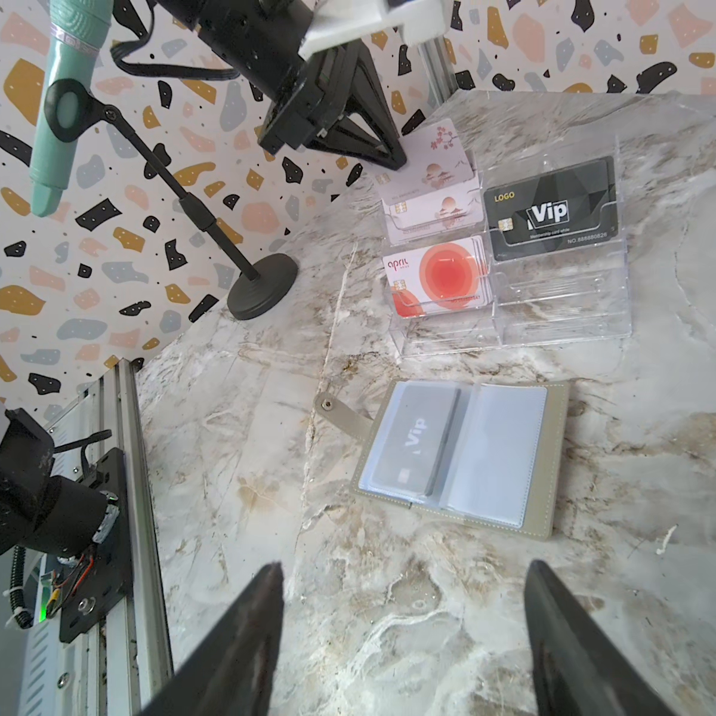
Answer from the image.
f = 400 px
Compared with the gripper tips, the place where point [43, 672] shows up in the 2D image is lower.
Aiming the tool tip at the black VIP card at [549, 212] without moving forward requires 108 mm right and 42 mm up.
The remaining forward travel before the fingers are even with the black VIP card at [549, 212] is 257 mm.
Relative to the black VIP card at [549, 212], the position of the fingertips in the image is lower.
